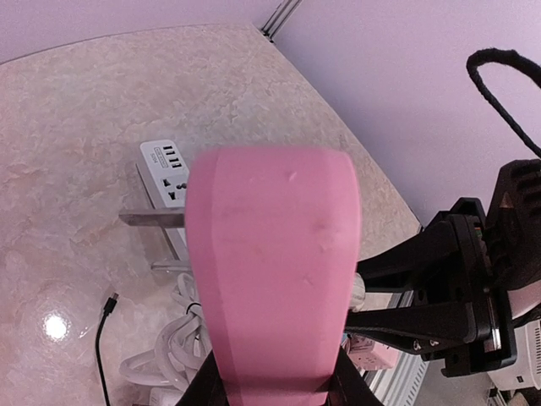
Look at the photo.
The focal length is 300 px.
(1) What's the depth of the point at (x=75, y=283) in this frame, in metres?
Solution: 0.257 m
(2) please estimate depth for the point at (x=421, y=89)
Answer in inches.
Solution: 24.7 in
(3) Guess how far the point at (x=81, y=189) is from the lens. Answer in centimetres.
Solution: 30.3 cm
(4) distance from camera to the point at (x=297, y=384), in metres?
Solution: 0.069 m
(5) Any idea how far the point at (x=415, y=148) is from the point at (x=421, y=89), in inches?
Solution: 6.1 in
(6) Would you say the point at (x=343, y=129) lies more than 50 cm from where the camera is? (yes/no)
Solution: Yes
